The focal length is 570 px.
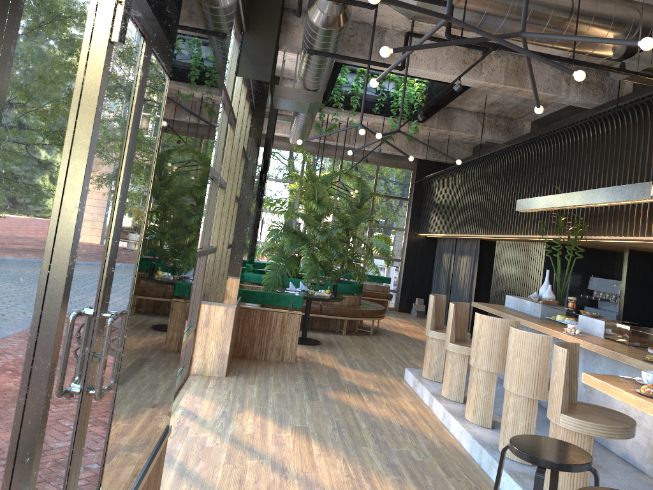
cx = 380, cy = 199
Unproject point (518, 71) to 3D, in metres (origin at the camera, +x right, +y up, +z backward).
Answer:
(1.87, 1.75, -7.71)

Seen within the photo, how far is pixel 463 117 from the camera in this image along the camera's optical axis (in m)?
11.0

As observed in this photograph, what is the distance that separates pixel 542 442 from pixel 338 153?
12.1m

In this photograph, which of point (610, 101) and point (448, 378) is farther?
point (610, 101)

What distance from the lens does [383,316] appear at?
34.7 feet

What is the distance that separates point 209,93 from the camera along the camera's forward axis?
206 centimetres

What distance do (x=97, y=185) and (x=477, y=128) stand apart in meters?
10.1

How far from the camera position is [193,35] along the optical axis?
1610 mm

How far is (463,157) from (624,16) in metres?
9.73

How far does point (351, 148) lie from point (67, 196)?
44.3 ft

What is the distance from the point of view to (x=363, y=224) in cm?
1481

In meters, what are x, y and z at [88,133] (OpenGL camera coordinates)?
(-0.70, 0.16, -1.35)

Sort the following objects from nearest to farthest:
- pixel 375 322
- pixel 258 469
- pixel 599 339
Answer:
pixel 258 469, pixel 599 339, pixel 375 322

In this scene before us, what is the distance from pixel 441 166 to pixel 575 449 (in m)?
12.3

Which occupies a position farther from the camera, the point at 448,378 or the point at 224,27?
the point at 448,378

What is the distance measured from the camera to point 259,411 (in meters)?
5.09

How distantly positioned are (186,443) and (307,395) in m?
1.82

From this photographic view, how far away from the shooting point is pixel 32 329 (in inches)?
51.4

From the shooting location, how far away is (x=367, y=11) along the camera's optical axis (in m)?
6.97

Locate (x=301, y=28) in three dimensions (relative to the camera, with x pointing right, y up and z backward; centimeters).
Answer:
(-100, 218, -721)

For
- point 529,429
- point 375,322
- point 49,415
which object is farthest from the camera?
point 375,322

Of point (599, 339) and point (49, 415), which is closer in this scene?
point (49, 415)

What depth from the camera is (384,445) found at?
4.65 m
